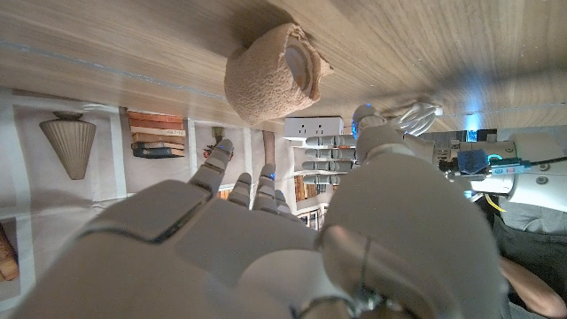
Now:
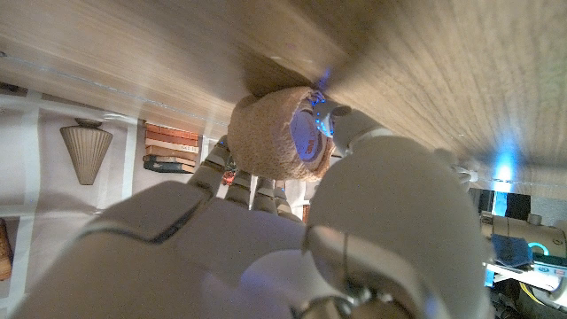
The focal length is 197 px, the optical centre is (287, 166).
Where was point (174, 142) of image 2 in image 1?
[159, 127]
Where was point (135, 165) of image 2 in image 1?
[124, 154]
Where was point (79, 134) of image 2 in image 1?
[60, 127]
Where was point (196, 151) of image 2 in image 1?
[183, 134]
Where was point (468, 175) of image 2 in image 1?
[433, 109]
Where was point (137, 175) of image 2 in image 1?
[128, 163]
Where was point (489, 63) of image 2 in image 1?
out of view
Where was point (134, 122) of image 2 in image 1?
[115, 111]
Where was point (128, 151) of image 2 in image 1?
[115, 140]
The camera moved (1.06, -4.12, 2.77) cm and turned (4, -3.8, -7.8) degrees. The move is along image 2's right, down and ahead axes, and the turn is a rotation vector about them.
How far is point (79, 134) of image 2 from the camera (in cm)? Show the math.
Same point in image 1: (60, 127)
Lens distortion: small
Corrected for the turn = (60, 127) rotated by (-4, 3.8, 7.8) degrees = (97, 116)
Parallax in x = 97 - 79 = 18 px
Pixels from centre = 97 - 287 = -190 px
Depth = (focal length * move right - pixels from centre * move ahead) / parallax = (197 * 1.06 - (-190) * 2.77) / 18 = (208.82 - (-526.3)) / 18 = 735.12 / 18 = 40.8 cm
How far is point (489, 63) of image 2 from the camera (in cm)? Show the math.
Same point in image 1: out of view, so can't triangulate
Estimated depth ~ 8.1 cm
